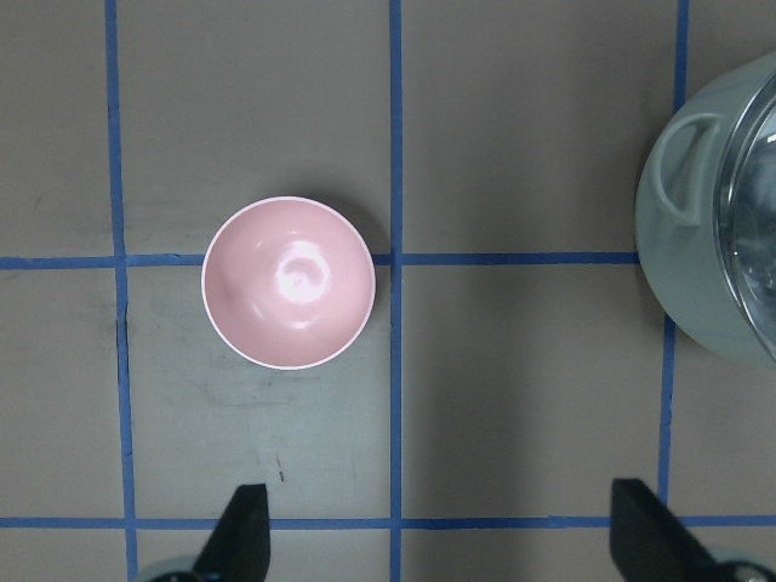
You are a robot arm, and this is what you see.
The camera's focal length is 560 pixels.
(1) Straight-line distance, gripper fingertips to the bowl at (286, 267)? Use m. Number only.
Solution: 0.345
